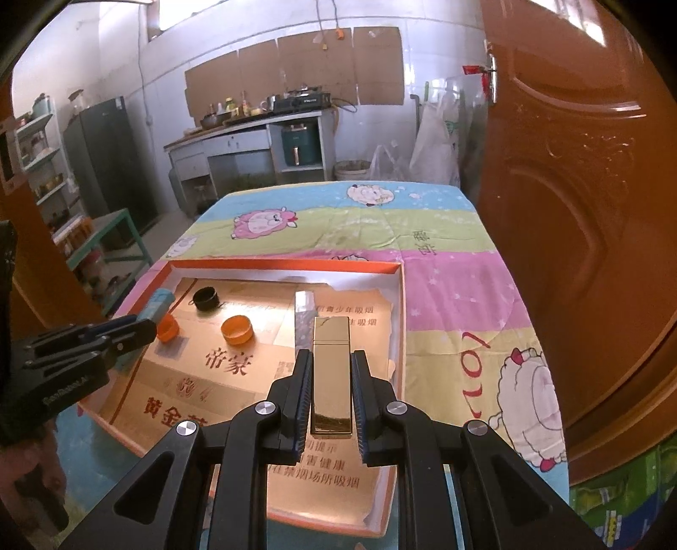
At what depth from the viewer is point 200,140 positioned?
1.395m

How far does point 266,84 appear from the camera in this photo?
1.502 metres

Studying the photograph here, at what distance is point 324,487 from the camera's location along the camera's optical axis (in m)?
0.138

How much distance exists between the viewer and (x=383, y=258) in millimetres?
313

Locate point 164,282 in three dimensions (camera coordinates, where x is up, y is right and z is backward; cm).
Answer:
(1.0, -22.6, -29.6)

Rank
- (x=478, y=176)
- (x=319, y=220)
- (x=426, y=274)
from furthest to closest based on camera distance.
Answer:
(x=478, y=176) > (x=319, y=220) > (x=426, y=274)

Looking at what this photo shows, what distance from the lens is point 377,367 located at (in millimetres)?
203

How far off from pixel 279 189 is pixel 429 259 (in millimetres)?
378

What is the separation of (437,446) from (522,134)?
2.583 feet

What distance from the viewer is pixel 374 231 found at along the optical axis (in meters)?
0.363

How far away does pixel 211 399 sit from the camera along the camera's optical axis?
0.627 ft

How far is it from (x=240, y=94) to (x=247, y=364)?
2.220 m

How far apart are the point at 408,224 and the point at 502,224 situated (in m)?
0.546

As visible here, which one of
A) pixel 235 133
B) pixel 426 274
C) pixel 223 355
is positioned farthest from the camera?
pixel 235 133

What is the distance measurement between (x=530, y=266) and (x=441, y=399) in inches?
22.94

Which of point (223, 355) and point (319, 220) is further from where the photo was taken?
point (319, 220)

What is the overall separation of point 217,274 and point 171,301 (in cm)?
11.9

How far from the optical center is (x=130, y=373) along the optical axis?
21.0 centimetres

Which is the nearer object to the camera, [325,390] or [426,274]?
[325,390]

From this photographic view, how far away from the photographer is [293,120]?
1370mm

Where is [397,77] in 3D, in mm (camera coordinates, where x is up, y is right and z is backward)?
(1517, 457, -1366)

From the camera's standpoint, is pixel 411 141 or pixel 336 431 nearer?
pixel 336 431

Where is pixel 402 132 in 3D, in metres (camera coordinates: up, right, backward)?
(1.144, 0.496, -1.607)
